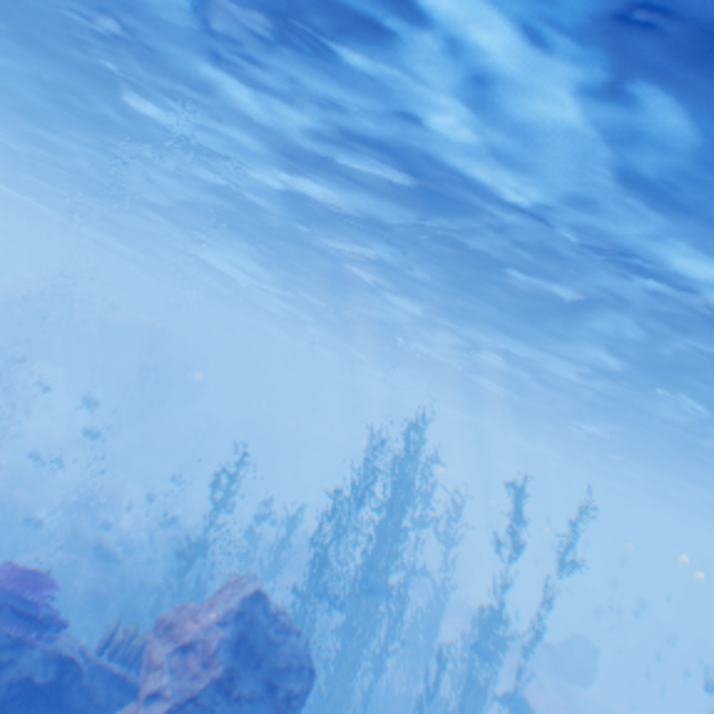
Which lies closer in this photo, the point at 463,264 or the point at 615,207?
the point at 615,207

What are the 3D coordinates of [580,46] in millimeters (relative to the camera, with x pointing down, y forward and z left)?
(-4231, 10121, -3040)

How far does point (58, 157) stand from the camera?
3108cm

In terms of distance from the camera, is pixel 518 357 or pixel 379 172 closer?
pixel 379 172

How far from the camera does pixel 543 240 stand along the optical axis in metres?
17.9

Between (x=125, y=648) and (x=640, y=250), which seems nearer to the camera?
(x=125, y=648)

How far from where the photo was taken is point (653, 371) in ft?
82.2

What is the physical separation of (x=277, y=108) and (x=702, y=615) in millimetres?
47662

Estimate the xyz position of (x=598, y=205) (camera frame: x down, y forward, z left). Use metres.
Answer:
(-2.98, 14.87, -4.60)

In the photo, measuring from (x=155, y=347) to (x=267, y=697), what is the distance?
4067 cm

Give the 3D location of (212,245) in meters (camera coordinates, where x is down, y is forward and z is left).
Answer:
(-5.24, 35.23, 6.44)

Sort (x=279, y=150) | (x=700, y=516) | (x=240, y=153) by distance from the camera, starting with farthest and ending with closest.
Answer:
(x=700, y=516), (x=240, y=153), (x=279, y=150)

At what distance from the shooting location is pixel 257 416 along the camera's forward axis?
2380 inches

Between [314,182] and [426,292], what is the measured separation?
780cm

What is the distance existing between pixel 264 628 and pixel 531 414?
33.9m

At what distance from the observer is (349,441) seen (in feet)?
213

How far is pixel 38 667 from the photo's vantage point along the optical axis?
11.8 m

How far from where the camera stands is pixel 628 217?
1488 centimetres

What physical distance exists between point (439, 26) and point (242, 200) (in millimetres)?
15345

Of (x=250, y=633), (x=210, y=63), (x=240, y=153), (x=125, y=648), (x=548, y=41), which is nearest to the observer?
(x=548, y=41)

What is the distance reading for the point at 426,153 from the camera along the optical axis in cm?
1573

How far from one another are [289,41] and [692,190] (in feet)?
24.1

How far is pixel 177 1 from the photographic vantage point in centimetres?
1355
